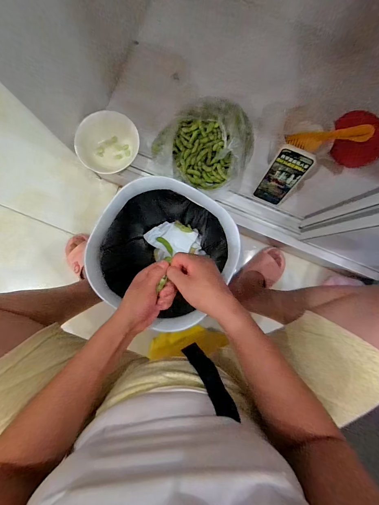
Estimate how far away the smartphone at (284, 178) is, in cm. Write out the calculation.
Opposite edges: (302, 149), (267, 203)
Actual span parallel to the image plane ≈ 15.1 cm
Span in pixels = √((302 - 267)² + (203 - 149)²) = 64 px
Focal length ≈ 230 px
Depth = focal length × actual span / span in pixels = 230 × 15.1 / 64 = 54.3 cm
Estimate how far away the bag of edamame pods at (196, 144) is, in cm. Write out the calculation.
Opposite edges: (151, 146), (254, 146)
Actual span parallel to the image plane ≈ 25.8 cm
Span in pixels = 254 - 151 = 103 px
Depth = focal length × actual span / span in pixels = 230 × 25.8 / 103 = 57.6 cm
